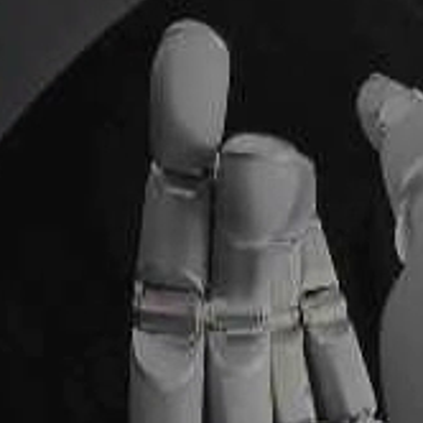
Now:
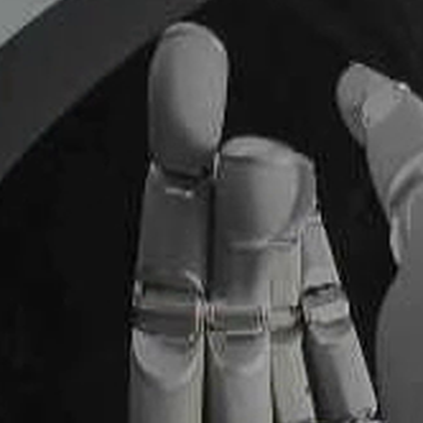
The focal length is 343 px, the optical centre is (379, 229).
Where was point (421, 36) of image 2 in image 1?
out of view
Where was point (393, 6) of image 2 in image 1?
out of view
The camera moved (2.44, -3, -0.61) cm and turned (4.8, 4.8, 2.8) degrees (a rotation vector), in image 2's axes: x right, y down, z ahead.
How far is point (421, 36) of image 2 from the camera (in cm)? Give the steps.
In image 1: out of view, so can't triangulate
Depth ≈ 109.6 cm
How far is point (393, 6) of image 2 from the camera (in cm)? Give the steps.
In image 1: out of view, so can't triangulate
Depth ≈ 104.2 cm
